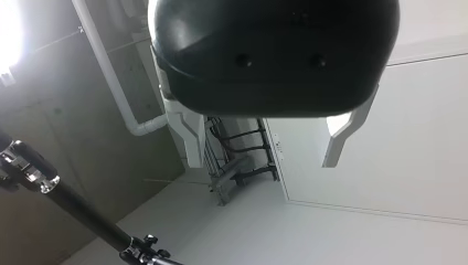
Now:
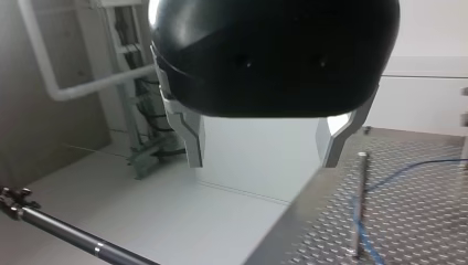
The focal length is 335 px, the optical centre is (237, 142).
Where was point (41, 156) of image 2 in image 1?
[123, 193]
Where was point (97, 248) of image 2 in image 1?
out of view
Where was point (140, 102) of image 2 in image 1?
[213, 125]
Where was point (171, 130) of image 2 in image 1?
[247, 150]
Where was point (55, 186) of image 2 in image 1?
[141, 221]
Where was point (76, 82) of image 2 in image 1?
[146, 116]
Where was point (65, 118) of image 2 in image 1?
[141, 153]
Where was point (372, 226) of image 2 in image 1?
out of view
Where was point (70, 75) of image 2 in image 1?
[140, 110]
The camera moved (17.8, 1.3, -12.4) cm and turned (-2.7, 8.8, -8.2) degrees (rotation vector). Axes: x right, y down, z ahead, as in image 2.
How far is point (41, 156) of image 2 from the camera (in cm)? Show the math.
Match in image 1: (123, 193)
Lens distortion: small
Without the rotation = (123, 193) rotated by (2.7, -8.8, 8.2) degrees = (57, 158)
Parallax in x = 57 - 41 = 16 px
Pixels from centre = 57 - 237 = -180 px
Depth = (focal length · move right - pixels from centre · move ahead) / parallax = (335 · 17.8 - (-180) · (-12.4)) / 16 = (5963 - 2232) / 16 = 3731 / 16 = 233.2 cm
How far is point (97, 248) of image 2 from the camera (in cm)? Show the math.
Match in image 1: out of view, so can't triangulate
Depth by eye ≈ 56.7 cm
